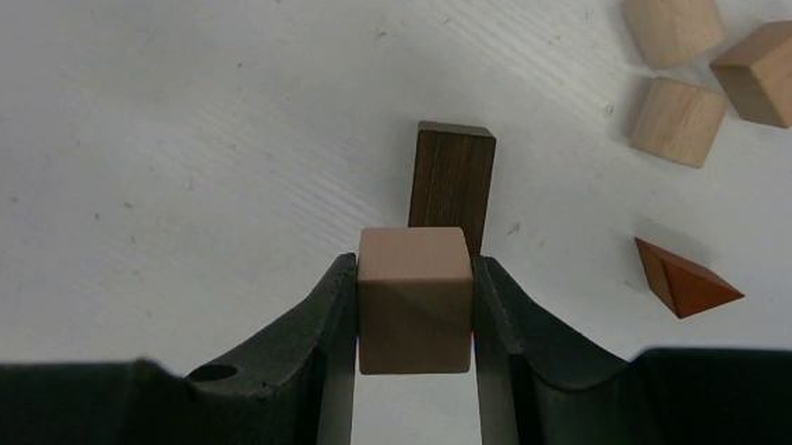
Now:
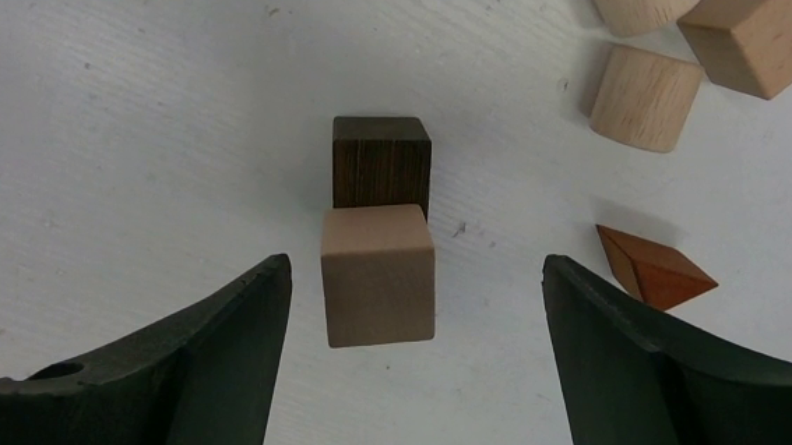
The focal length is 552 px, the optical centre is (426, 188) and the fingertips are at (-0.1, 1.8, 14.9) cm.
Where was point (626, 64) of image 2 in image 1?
[661, 92]
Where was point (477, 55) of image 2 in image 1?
[537, 80]
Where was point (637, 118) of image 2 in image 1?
[669, 134]
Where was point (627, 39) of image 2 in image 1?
[663, 71]
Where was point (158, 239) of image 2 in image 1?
[268, 211]
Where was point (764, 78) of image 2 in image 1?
[781, 109]
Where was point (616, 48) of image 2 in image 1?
[654, 80]
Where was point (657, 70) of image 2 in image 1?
[686, 95]
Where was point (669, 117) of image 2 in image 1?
[697, 135]
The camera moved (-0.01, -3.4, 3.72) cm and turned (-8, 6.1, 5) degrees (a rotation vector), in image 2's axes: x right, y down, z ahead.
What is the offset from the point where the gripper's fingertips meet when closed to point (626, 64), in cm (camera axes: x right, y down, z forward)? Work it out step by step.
Match in image 1: (661, 92)
Lens distortion: small
Corrected for the turn = (661, 92) rotated by (8, -6.1, -5) degrees = (589, -2)
Parallax in y = -2 - 64 = -66 px
Pixels from centre = -2 - 188 = -190 px
Depth = (focal length * move down - pixels from centre * move ahead) / parallax = (552 * (-3.4) - (-190) * 3.72) / (-66) = (-1876.8 - (-706.8)) / (-66) = -1170 / (-66) = 17.7 cm
Right of the camera = (x - centre x) * depth / focal length = (626 - 426) * 17.7 / 552 = 6.4 cm
Down from the camera = (y - centre y) * depth / focal length = (64 - 188) * 17.7 / 552 = -4.0 cm
Offset = (right, down, depth) - fingertips = (6.4, -4.0, 17.7) - (-0.1, 1.8, 14.9) = (6.5, -5.8, 2.8) cm
Between the fingers? no
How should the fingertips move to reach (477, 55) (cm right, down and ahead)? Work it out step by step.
Match in image 1: (537, 80)
Lens distortion: small
Corrected for the turn = (537, 80) rotated by (8, -6.1, -5) degrees = (467, -8)
Parallax in y = -8 - 55 = -63 px
Pixels from centre = -8 - 188 = -196 px
Depth = (focal length * move down - pixels from centre * move ahead) / parallax = (552 * (-3.4) - (-196) * 3.72) / (-63) = (-1876.8 - (-729.12)) / (-63) = -1147.68 / (-63) = 18.2 cm
Right of the camera = (x - centre x) * depth / focal length = (477 - 426) * 18.2 / 552 = 1.7 cm
Down from the camera = (y - centre y) * depth / focal length = (55 - 188) * 18.2 / 552 = -4.4 cm
Offset = (right, down, depth) - fingertips = (1.7, -4.4, 18.2) - (-0.1, 1.8, 14.9) = (1.8, -6.2, 3.3) cm
Between the fingers? no
